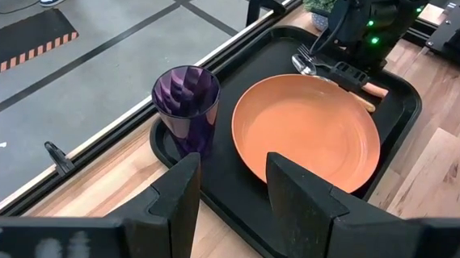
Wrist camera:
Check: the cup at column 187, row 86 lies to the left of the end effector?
Yes.
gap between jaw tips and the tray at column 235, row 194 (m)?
It measures 0.340 m.
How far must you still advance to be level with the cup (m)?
Something like 0.273 m.
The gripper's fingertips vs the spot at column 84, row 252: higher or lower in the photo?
In the photo, the gripper's fingertips appear higher than the spot at column 84, row 252.
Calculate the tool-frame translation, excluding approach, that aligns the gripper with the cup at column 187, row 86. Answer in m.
The sideways and vertical offset from the gripper's axis to the cup at column 187, row 86 is 0.048 m to the left and 0.028 m down.
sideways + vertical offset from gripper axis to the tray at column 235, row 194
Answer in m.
Shift 0.026 m to the right and 0.208 m down.
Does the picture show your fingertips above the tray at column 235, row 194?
Yes.
